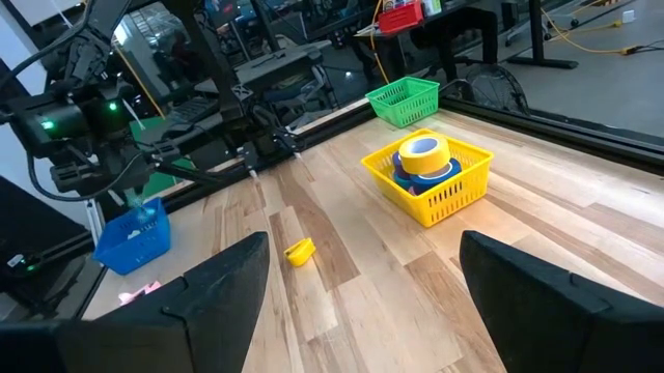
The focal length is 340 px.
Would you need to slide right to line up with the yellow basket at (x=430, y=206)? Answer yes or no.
yes
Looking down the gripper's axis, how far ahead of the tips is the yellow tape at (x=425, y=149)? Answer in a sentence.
In the gripper's forward direction, the gap from the tips to the yellow tape at (x=425, y=149) measures 32.1 centimetres.
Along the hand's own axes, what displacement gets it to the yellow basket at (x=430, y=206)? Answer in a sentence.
In the tool frame, the offset from the fingertips to the yellow basket at (x=430, y=206) is 9.4 centimetres right, 10.0 centimetres down and 25.5 centimetres forward.
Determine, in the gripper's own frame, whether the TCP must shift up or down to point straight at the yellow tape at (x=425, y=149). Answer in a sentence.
In the end effector's frame, the vertical direction toward the yellow tape at (x=425, y=149) is down.
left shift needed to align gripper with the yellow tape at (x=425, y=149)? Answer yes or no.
no
